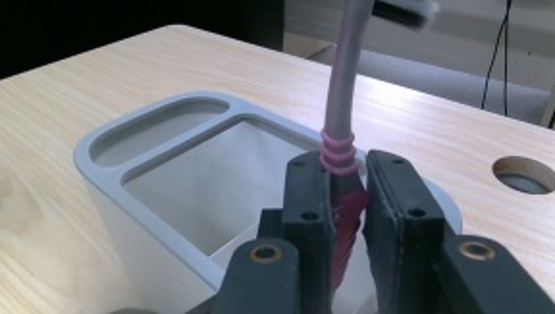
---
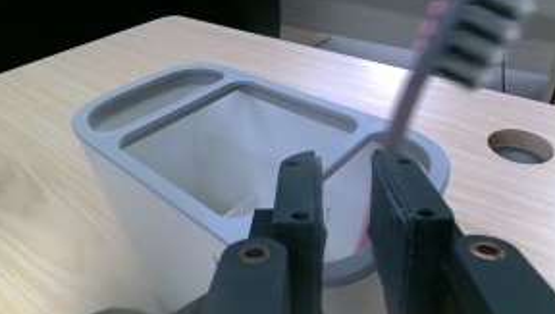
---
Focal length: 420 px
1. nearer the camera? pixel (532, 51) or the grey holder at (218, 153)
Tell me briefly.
The grey holder at (218, 153), it seems.
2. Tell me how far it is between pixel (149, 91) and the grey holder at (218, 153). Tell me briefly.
About 46 millimetres.
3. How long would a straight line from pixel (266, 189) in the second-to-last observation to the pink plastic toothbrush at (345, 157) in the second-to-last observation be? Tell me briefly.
They're about 125 millimetres apart.
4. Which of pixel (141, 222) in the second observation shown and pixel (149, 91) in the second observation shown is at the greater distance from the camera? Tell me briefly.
Pixel (149, 91) in the second observation shown is deeper.
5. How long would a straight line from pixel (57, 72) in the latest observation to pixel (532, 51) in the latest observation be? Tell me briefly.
Roughly 1353 millimetres in a straight line.
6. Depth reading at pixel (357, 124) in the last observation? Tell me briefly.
160 millimetres.
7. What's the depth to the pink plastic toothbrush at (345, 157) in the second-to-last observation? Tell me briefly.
Estimated at 94 millimetres.
